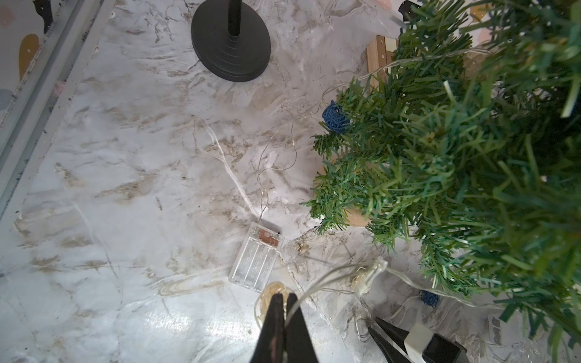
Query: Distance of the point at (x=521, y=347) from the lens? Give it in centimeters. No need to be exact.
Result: around 45 centimeters
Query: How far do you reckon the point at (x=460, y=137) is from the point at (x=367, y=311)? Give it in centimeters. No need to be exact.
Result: around 33 centimeters
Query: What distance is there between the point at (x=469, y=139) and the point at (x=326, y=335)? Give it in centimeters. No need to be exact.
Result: around 32 centimeters
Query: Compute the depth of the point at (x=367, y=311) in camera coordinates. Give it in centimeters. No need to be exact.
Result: around 34 centimeters
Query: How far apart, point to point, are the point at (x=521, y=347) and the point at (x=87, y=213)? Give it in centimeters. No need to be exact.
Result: around 84 centimeters
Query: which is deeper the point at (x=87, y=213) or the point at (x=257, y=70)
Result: the point at (x=257, y=70)
